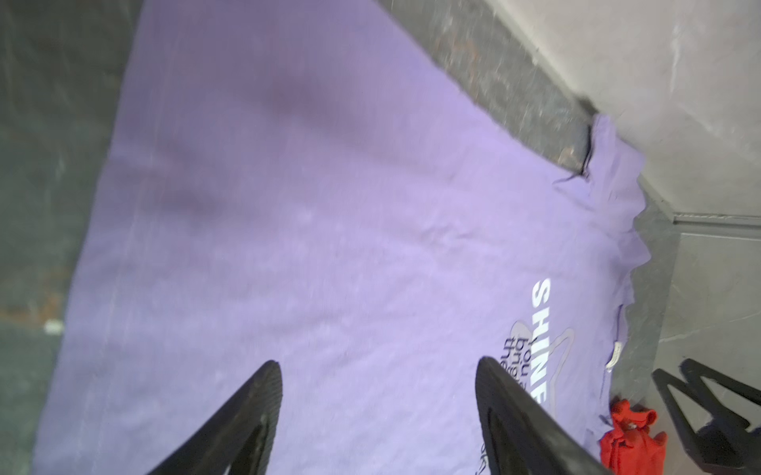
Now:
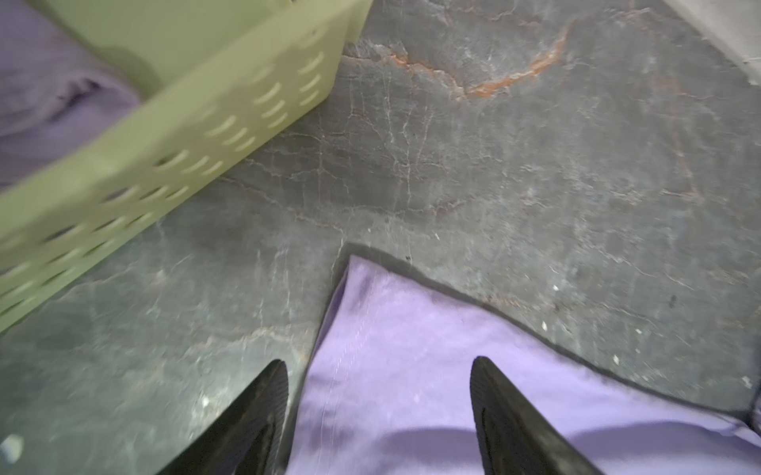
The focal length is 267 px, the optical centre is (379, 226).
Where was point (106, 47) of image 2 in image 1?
out of view
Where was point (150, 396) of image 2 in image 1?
out of view
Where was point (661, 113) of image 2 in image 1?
[460, 74]
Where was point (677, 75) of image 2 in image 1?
[473, 42]
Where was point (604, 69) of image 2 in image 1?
[403, 20]
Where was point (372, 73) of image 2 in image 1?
out of view
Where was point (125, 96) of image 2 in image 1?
out of view
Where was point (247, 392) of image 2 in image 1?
on the gripper
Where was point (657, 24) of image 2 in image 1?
out of view
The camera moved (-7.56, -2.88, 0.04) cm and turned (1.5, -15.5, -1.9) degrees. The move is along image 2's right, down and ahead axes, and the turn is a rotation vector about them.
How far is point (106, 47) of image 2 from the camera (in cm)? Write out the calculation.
In image 1: out of view, so can't triangulate
Depth ≈ 10.1 cm
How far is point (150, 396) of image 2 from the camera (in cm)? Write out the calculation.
In image 1: out of view, so can't triangulate
Depth ≈ 12.0 cm
